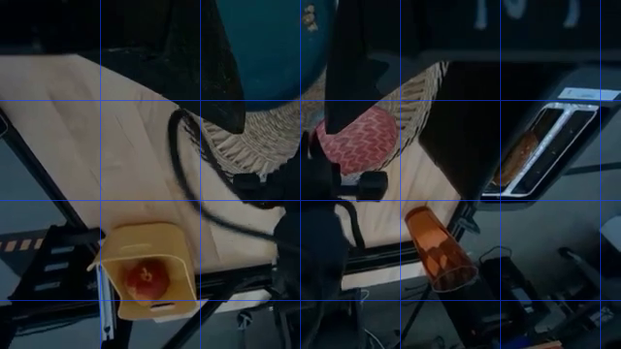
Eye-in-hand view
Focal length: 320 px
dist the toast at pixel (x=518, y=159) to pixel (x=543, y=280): 404 cm
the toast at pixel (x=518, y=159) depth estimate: 37 cm
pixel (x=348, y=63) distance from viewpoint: 7 cm
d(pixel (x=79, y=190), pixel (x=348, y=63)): 55 cm
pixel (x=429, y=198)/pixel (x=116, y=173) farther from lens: pixel (x=429, y=198)
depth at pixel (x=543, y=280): 343 cm
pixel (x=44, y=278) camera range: 66 cm
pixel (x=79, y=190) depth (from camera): 48 cm
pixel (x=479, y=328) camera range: 258 cm
